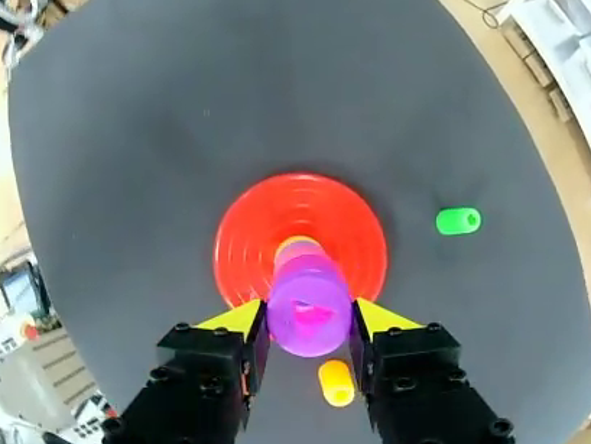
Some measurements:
### Say the depth of the spot at (x=317, y=343).
approximately 9.1 centimeters

### What's the z-distance of the spot at (x=270, y=169) from the camera?
approximately 31.0 centimeters

### Estimate how far from the lens the spot at (x=413, y=127) is.
approximately 31.0 centimeters

### the depth at the spot at (x=74, y=237)?
approximately 30.9 centimeters

### depth from camera for the spot at (x=518, y=297)
approximately 30.5 centimeters

### What is the Euclidean distance between the spot at (x=317, y=343) and the spot at (x=74, y=237)?
approximately 35.7 centimeters

### What distance separates the spot at (x=322, y=29) from the camera?
approximately 31.3 centimeters

### Could you work out the distance between the spot at (x=518, y=297) and the spot at (x=123, y=266)?
approximately 47.7 centimeters

